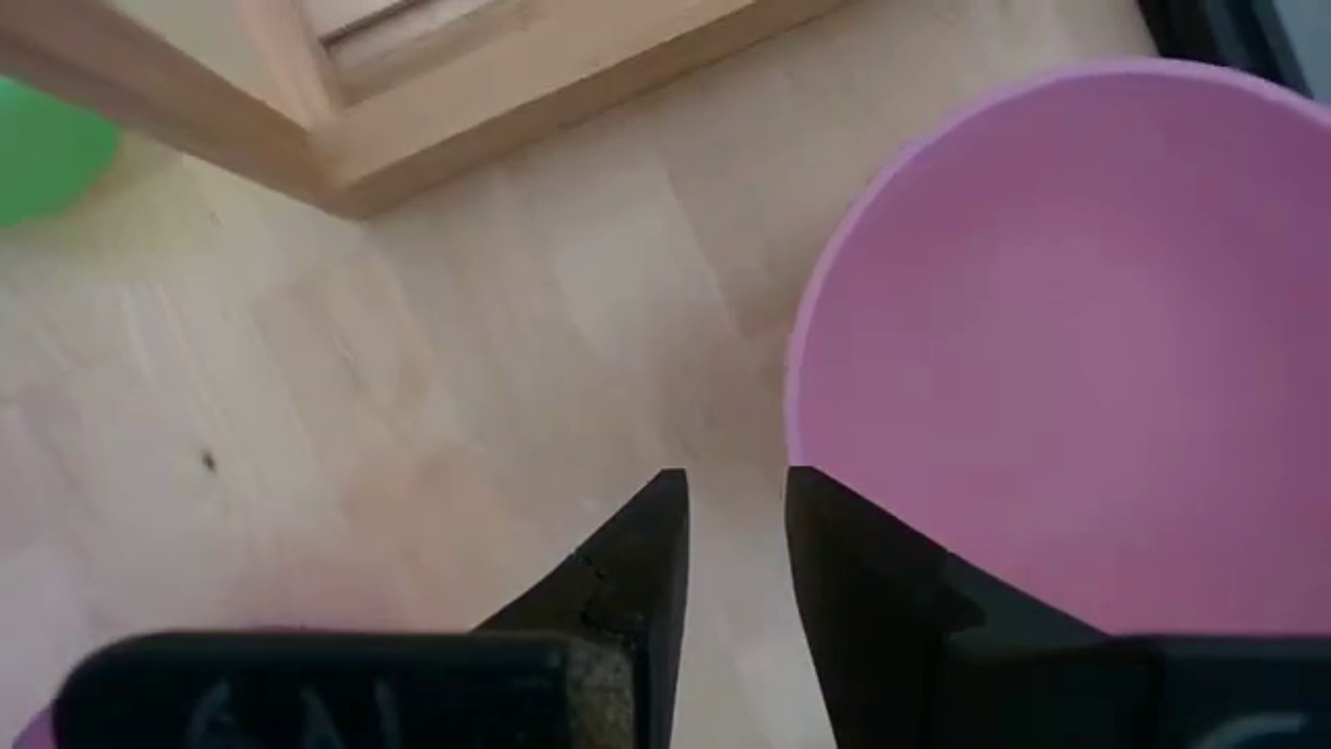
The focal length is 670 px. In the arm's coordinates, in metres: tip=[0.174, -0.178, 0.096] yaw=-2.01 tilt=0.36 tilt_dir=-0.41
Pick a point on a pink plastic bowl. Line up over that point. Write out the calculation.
Pink plastic bowl: pixel (1061, 383)
Spot straight below the gripper: (704, 438)
Offset right in the picture ≈ 0.109 m
Offset up in the picture ≈ 0.018 m
Picture right, in the arm's axes = (cos(yaw), sin(yaw)) = (cos(-2.01), sin(-2.01)) = (-0.425, -0.905)
Picture up, in the arm's axes = (-sin(yaw), cos(yaw)) = (0.905, -0.425)
Move = offset right × picture right + offset up × picture up = 0.109 × (-0.425, -0.905) + 0.018 × (0.905, -0.425) = (-0.030, -0.106) m
New position = tip + move = (0.174, -0.178) + (-0.030, -0.106) = (0.144, -0.284) m
Length of the move = √((-0.030)² + (-0.106)²) = 0.110 m
Lined up to begin with (within 0.02 m)? 0.110 ≥ 0.02, so no
